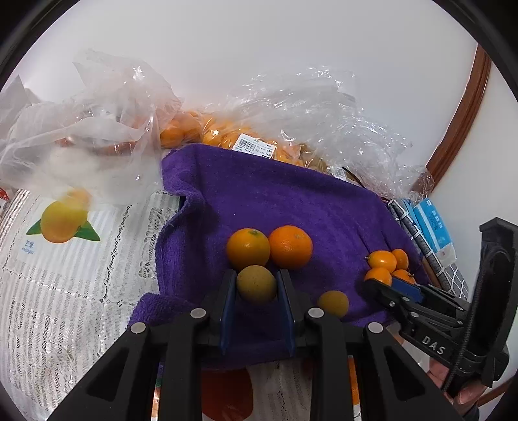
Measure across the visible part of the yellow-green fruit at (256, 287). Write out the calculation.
Real size: about 2.2 cm
Edges: (256, 265), (256, 303)
Size in the image = 303 - 265 = 38 px
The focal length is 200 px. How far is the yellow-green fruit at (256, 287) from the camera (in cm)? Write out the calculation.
Depth = focal length * real size / size in the image = 200 * 2.2 / 38 = 11.6 cm
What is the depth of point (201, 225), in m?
0.163
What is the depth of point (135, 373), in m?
0.042
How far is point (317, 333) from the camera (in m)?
0.070
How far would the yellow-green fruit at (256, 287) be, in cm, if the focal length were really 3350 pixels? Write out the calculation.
Depth = focal length * real size / size in the image = 3350 * 2.2 / 38 = 193.9 cm
